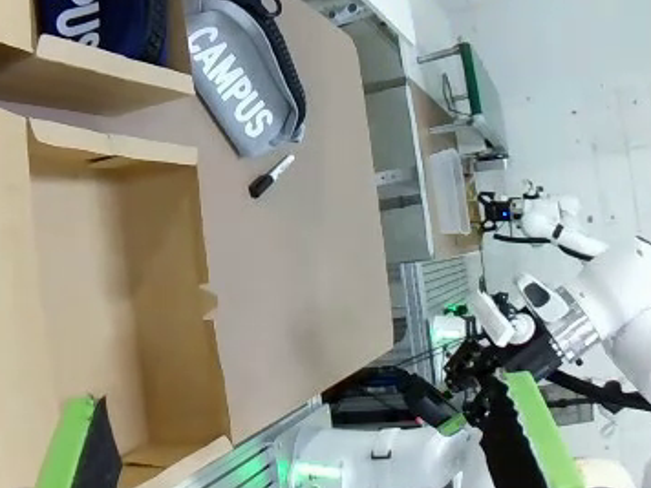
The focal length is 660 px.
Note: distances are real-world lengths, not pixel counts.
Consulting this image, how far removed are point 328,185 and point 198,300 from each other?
0.522 metres

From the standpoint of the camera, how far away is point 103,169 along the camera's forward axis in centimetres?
49.9

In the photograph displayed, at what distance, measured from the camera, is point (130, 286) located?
54.3cm

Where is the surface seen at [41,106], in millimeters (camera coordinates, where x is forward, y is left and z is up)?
(463, 214, 104)

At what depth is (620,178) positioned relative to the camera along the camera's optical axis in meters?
3.738

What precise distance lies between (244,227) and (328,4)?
138.0 centimetres

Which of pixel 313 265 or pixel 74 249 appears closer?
pixel 74 249

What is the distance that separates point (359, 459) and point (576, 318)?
0.448m

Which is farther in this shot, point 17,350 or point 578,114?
point 578,114

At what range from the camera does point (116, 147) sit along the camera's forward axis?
417 millimetres

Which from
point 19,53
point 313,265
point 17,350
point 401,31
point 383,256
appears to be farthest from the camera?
point 401,31

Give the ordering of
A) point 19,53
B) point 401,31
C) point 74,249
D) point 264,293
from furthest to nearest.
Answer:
point 401,31, point 264,293, point 74,249, point 19,53

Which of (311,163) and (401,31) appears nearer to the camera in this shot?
(311,163)

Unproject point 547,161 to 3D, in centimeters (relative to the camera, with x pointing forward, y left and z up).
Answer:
(389.6, -136.5, 49.6)

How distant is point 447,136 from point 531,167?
4.815ft

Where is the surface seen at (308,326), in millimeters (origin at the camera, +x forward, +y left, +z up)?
(880, 22, -110)

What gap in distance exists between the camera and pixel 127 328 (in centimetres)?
53.4

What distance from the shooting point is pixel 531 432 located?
0.395 feet

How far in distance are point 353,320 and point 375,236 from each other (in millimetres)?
210

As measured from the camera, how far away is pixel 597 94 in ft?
12.325

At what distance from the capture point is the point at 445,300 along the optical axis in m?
2.529

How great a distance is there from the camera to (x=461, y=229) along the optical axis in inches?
103.00

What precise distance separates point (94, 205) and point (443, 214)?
2.032 meters
